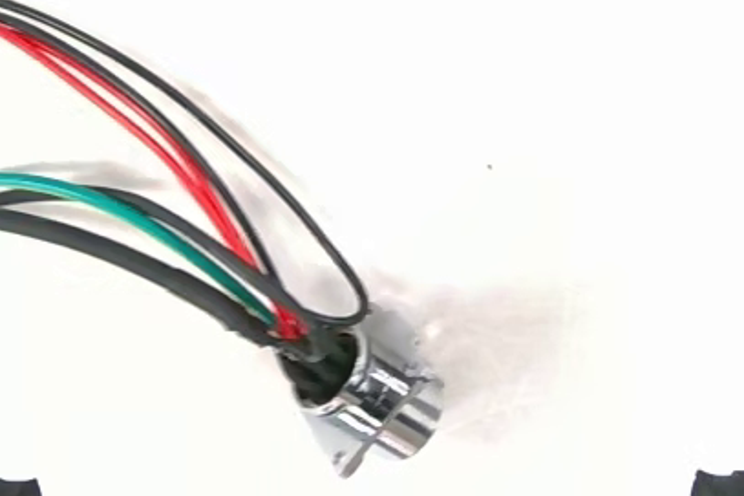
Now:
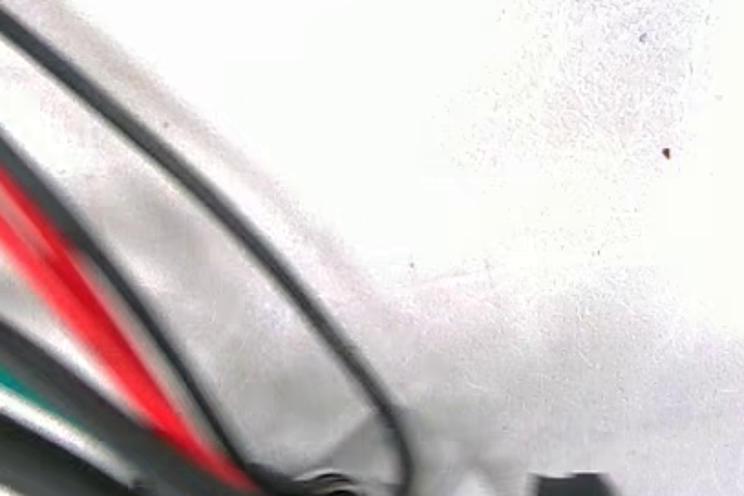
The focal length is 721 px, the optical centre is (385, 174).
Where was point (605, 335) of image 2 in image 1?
[467, 277]
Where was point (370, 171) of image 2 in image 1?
[337, 185]
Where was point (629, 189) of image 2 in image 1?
[470, 196]
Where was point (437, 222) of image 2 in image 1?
[371, 211]
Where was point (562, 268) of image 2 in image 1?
[438, 238]
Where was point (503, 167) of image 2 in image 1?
[403, 184]
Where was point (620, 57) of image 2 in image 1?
[457, 129]
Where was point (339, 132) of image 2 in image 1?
[321, 166]
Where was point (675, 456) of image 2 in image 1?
[518, 355]
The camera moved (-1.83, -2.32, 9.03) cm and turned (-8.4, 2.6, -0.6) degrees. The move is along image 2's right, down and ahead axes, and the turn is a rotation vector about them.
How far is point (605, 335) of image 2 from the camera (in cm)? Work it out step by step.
Match in image 1: (467, 277)
Lens distortion: small
Corrected for the turn = (467, 277) rotated by (8.4, -2.6, 0.6) degrees = (433, 171)
Shift in x = 433 - 605 = -172 px
Pixels from centre = 433 - 385 = 48 px
Depth = (focal length * move right - pixels from centre * move ahead) / shift = (721 * (-1.83) - 48 * 9.03) / (-172) = (-1319.43 - 433.44) / (-172) = -1752.87 / (-172) = 10.2 cm
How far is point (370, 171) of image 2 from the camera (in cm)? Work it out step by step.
Match in image 1: (337, 185)
Lens distortion: small
Corrected for the turn = (337, 185) rotated by (8.4, -2.6, 0.6) degrees = (304, 78)
Shift in y = 78 - 171 = -93 px
Pixels from centre = 78 - 174 = -96 px
Depth = (focal length * move down - pixels from centre * move ahead) / shift = (721 * (-2.32) - (-96) * 9.03) / (-93) = (-1672.72 - (-866.88)) / (-93) = -805.84 / (-93) = 8.7 cm
